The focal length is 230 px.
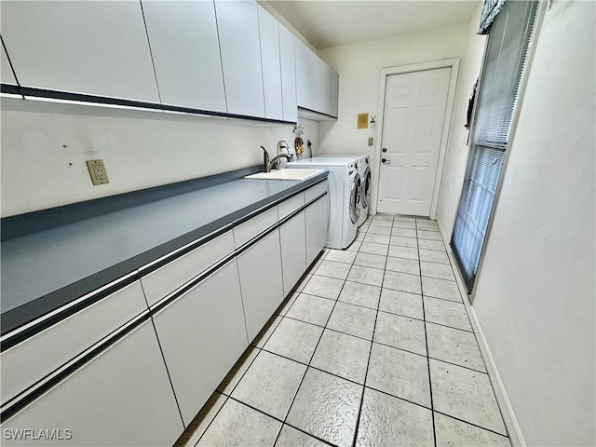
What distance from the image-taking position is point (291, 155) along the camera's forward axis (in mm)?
2727

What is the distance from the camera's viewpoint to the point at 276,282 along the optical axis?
62.7 inches

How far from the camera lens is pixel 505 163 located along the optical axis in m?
1.31

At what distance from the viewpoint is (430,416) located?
108 centimetres

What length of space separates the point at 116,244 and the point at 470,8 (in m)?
3.77

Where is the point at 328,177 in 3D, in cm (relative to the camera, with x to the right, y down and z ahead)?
(32, -49, 245)

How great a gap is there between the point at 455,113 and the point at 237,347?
3.62 m

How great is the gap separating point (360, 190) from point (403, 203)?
112 cm

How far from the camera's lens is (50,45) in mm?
729

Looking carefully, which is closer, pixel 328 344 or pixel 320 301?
pixel 328 344

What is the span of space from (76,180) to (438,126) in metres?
3.80

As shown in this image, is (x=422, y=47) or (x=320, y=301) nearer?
(x=320, y=301)

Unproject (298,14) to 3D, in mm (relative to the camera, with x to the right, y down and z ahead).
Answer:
(5, -2210, 2455)

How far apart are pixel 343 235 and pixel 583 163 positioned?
6.38ft

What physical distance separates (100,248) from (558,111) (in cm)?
176

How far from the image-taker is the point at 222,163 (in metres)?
1.84

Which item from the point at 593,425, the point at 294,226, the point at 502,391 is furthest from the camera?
the point at 294,226

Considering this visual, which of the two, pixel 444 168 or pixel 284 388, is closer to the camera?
pixel 284 388

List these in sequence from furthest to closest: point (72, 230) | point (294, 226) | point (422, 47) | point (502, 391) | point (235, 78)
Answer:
point (422, 47), point (294, 226), point (235, 78), point (502, 391), point (72, 230)

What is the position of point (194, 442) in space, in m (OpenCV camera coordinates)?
(-0.45, 0.96, 1.01)

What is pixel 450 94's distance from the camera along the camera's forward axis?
3.03 m

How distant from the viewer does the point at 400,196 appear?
3680 millimetres

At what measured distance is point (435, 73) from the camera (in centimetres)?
304
